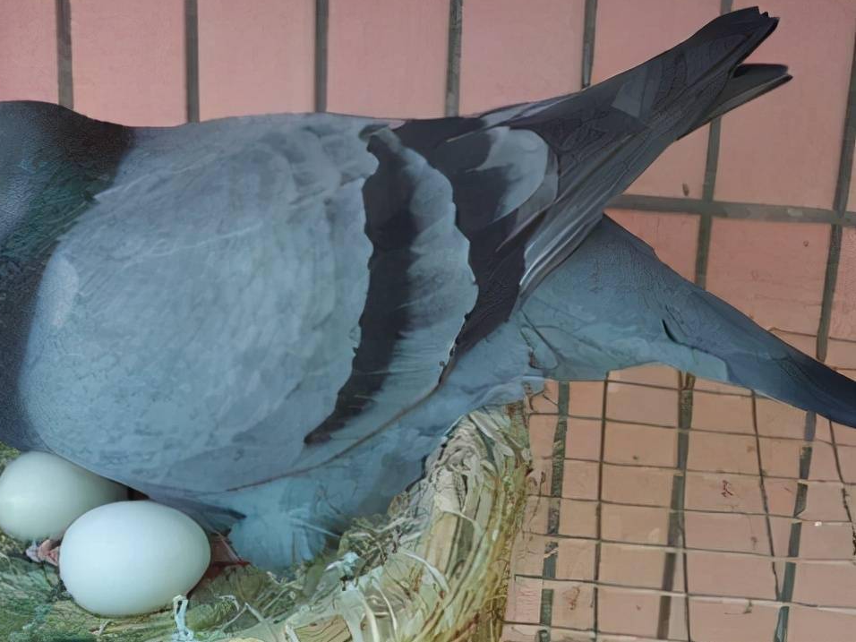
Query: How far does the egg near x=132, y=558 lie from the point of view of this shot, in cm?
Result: 39.4
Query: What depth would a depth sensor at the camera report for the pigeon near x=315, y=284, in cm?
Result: 39.1
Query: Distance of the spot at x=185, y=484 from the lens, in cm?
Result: 40.8
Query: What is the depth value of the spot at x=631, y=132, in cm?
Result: 40.6
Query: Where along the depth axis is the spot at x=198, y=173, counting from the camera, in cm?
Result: 40.9
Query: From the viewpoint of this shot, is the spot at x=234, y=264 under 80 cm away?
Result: yes
